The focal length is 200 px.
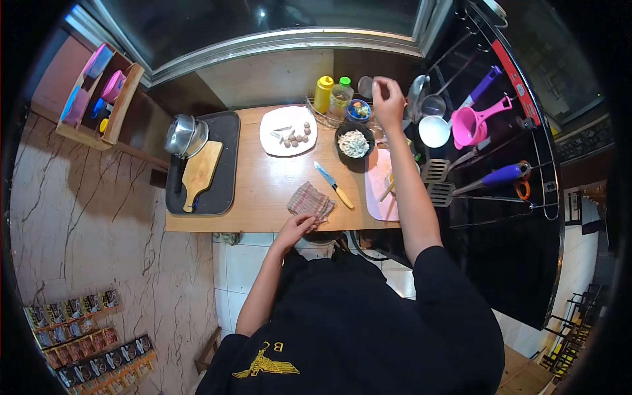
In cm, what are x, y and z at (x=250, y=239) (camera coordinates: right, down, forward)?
(-45.9, 23.6, 142.9)

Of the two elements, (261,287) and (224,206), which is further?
(224,206)

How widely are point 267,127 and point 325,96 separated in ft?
0.864

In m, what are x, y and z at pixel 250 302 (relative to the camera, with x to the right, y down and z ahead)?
(-0.139, 0.214, 0.401)

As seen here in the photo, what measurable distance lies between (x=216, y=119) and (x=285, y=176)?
426 millimetres

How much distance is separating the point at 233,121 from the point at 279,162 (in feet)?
0.937

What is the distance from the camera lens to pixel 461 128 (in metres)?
0.347

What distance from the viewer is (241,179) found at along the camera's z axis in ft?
2.405

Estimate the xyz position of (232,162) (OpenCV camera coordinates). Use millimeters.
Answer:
(-313, -172, 733)

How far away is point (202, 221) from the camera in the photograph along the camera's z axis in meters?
0.710

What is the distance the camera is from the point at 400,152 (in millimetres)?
374

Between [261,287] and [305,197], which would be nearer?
[261,287]

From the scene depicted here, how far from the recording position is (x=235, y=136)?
2.460 ft

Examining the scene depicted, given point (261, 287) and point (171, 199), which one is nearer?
point (261, 287)

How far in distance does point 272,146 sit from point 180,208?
0.464 meters

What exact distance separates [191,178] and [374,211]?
2.398 ft

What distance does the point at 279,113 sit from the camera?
0.759m

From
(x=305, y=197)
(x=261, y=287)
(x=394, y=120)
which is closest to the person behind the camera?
(x=394, y=120)

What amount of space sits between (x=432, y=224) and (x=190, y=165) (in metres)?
0.844

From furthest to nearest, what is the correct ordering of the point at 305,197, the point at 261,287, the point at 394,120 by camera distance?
the point at 305,197
the point at 261,287
the point at 394,120

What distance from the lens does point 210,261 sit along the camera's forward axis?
138.3 cm

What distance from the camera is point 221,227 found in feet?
2.340

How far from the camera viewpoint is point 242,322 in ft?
1.222
